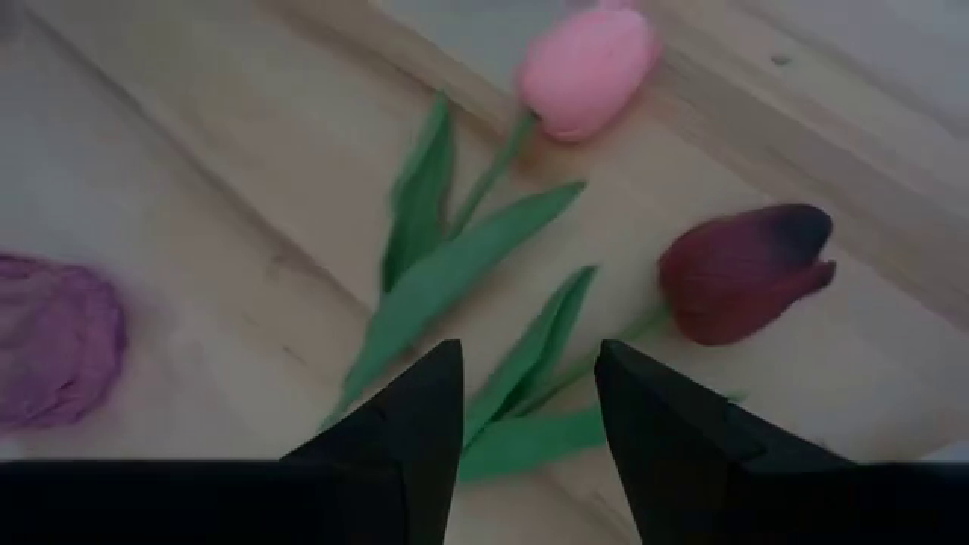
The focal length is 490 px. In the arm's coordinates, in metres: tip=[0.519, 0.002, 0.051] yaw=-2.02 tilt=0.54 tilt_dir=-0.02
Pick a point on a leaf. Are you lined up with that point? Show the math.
Leaf: at (530, 362)
Spot straight below the gripper: (562, 351)
Offset right in the image ≈ -0.009 m
Offset up in the image ≈ -0.003 m
Image right, in the arm's axes = (cos(yaw), sin(yaw)) = (cos(-2.02), sin(-2.02)) = (-0.434, -0.901)
Image up, in the arm's axes = (-sin(yaw), cos(yaw)) = (0.901, -0.434)
Move = offset right · image right + offset up · image up = -0.009 · (-0.434, -0.901) + (-0.003) · (0.901, -0.434) = (0.001, 0.009) m
New position = tip + move = (0.519, 0.002) + (0.001, 0.009) = (0.520, 0.011) m
Length of the move = √(0.001² + 0.009²) = 0.009 m
Lined up (within 0.02 m)? 0.009 < 0.02, so yes
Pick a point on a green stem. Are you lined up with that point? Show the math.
Green stem: at (526, 121)
Spot straight below the gripper: (562, 351)
Offset right in the image ≈ -0.010 m
Offset up in the image ≈ 0.078 m
Image right, in the arm's axes = (cos(yaw), sin(yaw)) = (cos(-2.02), sin(-2.02)) = (-0.434, -0.901)
Image up, in the arm's axes = (-sin(yaw), cos(yaw)) = (0.901, -0.434)
Move = offset right · image right + offset up · image up = -0.010 · (-0.434, -0.901) + 0.078 · (0.901, -0.434) = (0.075, -0.025) m
New position = tip + move = (0.519, 0.002) + (0.075, -0.025) = (0.594, -0.023) m
Length of the move = √(0.075² + (-0.025)²) = 0.079 m
Lined up (within 0.02 m)? 0.079 ≥ 0.02, so no
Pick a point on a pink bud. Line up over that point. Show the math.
Pink bud: at (586, 65)
Spot straight below the gripper: (562, 351)
Offset right in the image ≈ 0.011 m
Offset up in the image ≈ 0.090 m
Image right, in the arm's axes = (cos(yaw), sin(yaw)) = (cos(-2.02), sin(-2.02)) = (-0.434, -0.901)
Image up, in the arm's axes = (-sin(yaw), cos(yaw)) = (0.901, -0.434)
Move = offset right · image right + offset up · image up = 0.011 · (-0.434, -0.901) + 0.090 · (0.901, -0.434) = (0.076, -0.049) m
New position = tip + move = (0.519, 0.002) + (0.076, -0.049) = (0.595, -0.047) m
Length of the move = √(0.076² + (-0.049)²) = 0.090 m
Lined up to begin with (within 0.02 m)? 0.090 ≥ 0.02, so no
